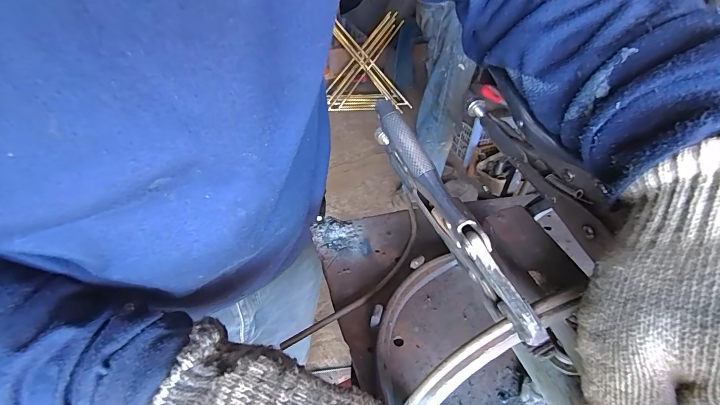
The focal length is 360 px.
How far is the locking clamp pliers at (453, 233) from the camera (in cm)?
20.7
